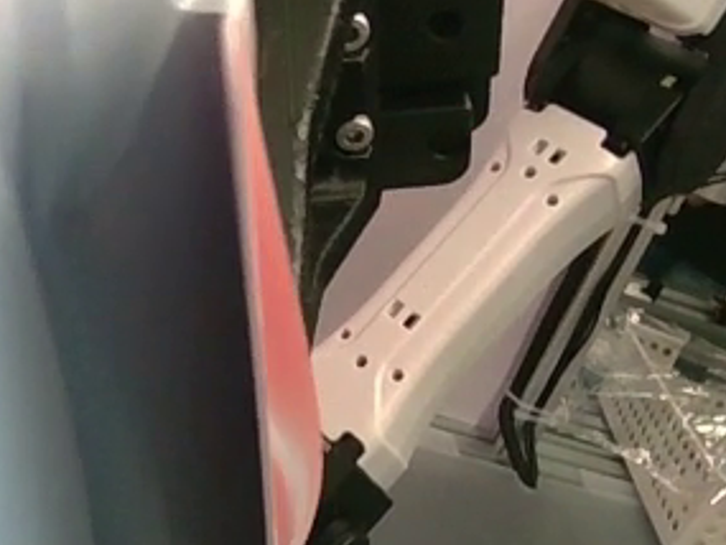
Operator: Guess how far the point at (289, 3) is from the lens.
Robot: 15 centimetres.
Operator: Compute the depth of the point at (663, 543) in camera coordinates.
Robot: 79 centimetres.
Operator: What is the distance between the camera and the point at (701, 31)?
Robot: 45 centimetres.
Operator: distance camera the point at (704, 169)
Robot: 49 centimetres.
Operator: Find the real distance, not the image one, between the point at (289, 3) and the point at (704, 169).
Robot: 39 centimetres.
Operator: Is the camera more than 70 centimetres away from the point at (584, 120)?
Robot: No.
